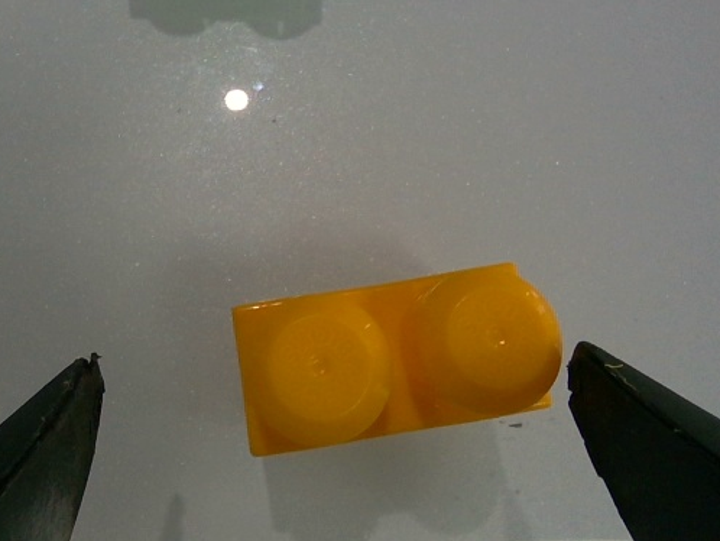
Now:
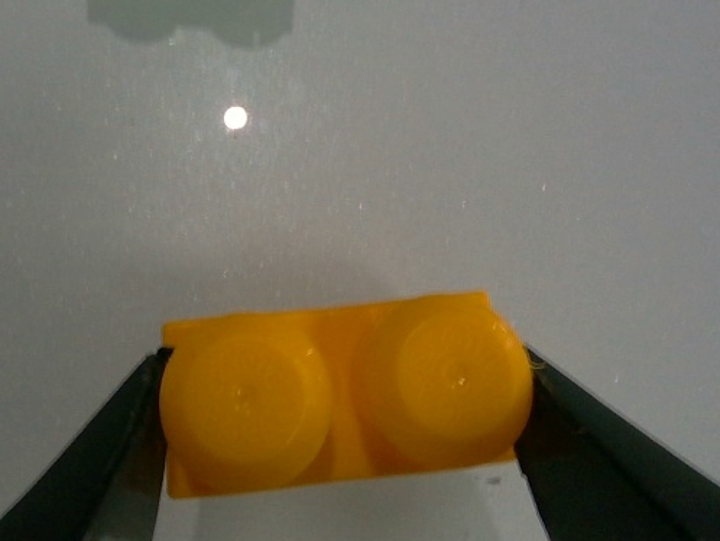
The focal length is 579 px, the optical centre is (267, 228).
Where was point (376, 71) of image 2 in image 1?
[400, 59]
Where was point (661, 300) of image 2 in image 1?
[664, 267]
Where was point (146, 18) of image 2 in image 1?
[184, 12]
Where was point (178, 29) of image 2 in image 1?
[214, 22]
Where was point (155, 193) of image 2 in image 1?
[199, 175]
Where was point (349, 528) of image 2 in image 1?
[383, 472]
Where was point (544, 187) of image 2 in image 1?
[557, 165]
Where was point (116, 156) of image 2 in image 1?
[162, 142]
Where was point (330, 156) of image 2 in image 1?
[359, 139]
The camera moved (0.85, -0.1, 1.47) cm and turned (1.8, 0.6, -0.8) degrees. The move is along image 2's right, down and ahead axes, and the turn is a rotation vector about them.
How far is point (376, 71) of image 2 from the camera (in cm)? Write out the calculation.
In image 1: (400, 59)
Lens distortion: small
Corrected for the turn = (400, 59) rotated by (-1.8, -0.6, 0.8) degrees = (395, 81)
Parallax in x = 395 - 376 = 19 px
Pixels from centre = 395 - 267 = 128 px
Depth = (focal length * move right - pixels from centre * move ahead) / parallax = (579 * 0.85 - 128 * 1.47) / 19 = (492.15 - 188.16) / 19 = 303.99 / 19 = 16.0 cm
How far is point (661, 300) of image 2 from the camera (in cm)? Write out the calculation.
In image 1: (664, 267)
Lens distortion: small
Corrected for the turn = (664, 267) rotated by (-1.8, -0.6, 0.8) degrees = (656, 290)
Parallax in y = 290 - 300 = -10 px
Pixels from centre = 290 - 228 = 62 px
Depth = (focal length * move down - pixels from centre * move ahead) / parallax = (579 * (-0.1) - 62 * 1.47) / (-10) = (-57.9 - 91.14) / (-10) = -149.04 / (-10) = 14.9 cm
